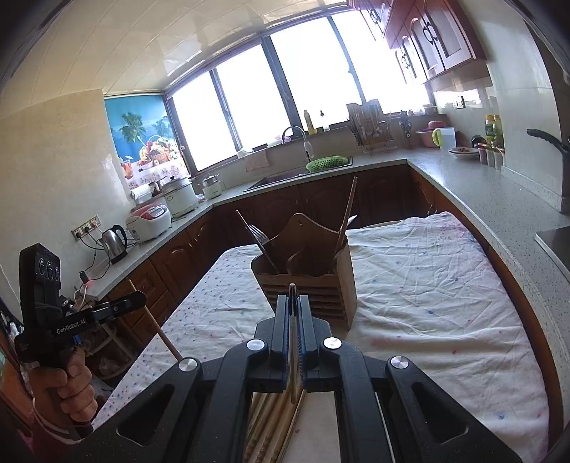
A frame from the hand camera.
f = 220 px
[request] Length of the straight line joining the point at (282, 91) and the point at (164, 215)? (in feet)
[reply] 5.0 ft
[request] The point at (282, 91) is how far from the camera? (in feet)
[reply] 5.8 ft
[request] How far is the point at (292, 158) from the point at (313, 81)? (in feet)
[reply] 2.6 ft
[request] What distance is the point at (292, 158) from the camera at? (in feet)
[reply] 6.1 ft
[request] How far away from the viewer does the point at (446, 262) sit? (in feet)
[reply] 1.2 ft
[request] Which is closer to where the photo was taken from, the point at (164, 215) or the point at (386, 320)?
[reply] The point at (386, 320)
